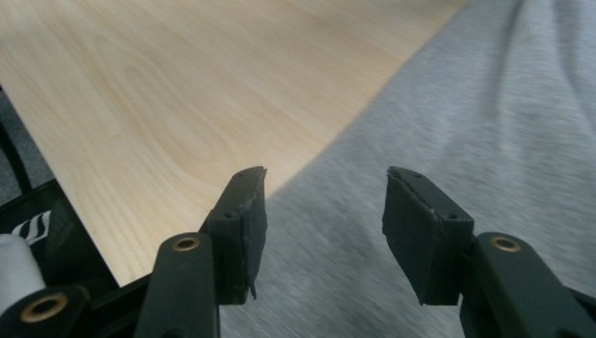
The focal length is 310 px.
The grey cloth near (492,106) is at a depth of 15.9 centimetres.
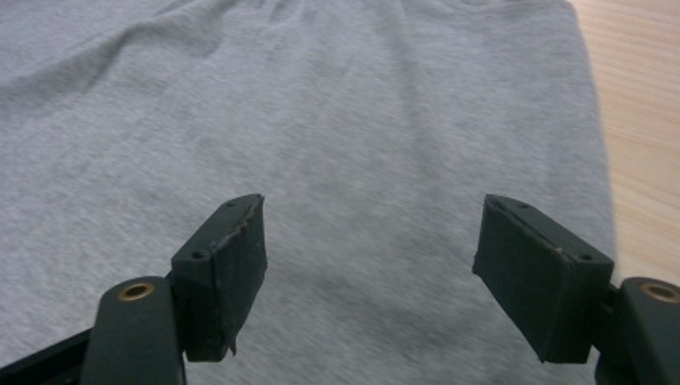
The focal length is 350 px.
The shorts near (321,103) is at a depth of 17.7 centimetres.
